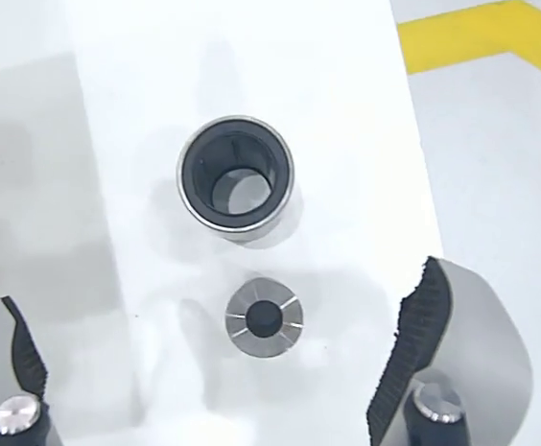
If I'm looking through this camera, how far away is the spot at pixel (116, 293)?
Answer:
0.267 m.
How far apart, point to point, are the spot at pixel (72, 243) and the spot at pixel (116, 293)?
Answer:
0.041 m.
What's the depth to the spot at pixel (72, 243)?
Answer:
0.270 m.
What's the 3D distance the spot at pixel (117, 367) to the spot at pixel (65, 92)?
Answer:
0.170 m.
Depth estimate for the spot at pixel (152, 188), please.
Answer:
0.272 m.
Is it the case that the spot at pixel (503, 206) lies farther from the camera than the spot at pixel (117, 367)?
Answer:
Yes.
